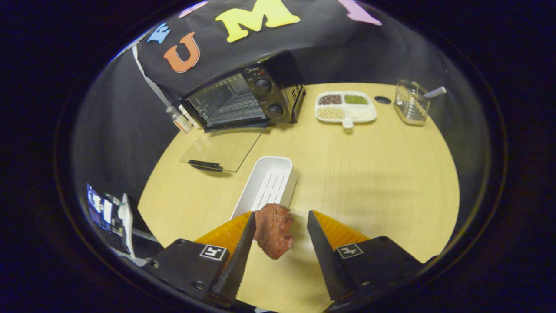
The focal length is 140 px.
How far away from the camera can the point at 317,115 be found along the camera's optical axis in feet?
1.07

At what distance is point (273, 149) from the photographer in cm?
31.9

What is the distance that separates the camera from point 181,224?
0.794ft

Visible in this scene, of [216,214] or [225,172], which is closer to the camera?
[216,214]

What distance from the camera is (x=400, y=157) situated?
0.20 m

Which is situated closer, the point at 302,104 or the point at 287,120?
the point at 287,120

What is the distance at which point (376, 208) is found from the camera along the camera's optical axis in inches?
6.43

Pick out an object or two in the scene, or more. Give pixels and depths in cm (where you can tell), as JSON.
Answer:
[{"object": "clear holder", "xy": [410, 104]}, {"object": "wooden table", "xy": [369, 182], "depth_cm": 19.6}, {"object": "small bottle", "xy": [180, 121], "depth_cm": 52.7}, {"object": "black toaster oven", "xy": [243, 98], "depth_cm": 48.4}, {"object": "white slotted tray", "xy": [267, 184], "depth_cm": 24.9}]

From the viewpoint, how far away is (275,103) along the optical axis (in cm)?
28.0

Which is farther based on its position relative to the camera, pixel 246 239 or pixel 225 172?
pixel 225 172

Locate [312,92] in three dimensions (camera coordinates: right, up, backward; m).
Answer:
(0.107, 0.266, -0.432)

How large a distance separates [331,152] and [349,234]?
0.20 m

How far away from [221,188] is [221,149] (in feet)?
0.51

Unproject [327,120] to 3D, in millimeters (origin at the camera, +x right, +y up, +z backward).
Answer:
(107, 103, -307)

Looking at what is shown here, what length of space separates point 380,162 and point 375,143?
5.3 cm

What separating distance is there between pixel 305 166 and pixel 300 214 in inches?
4.08

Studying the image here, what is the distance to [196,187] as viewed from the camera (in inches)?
12.37

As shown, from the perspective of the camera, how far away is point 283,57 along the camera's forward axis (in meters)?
0.28
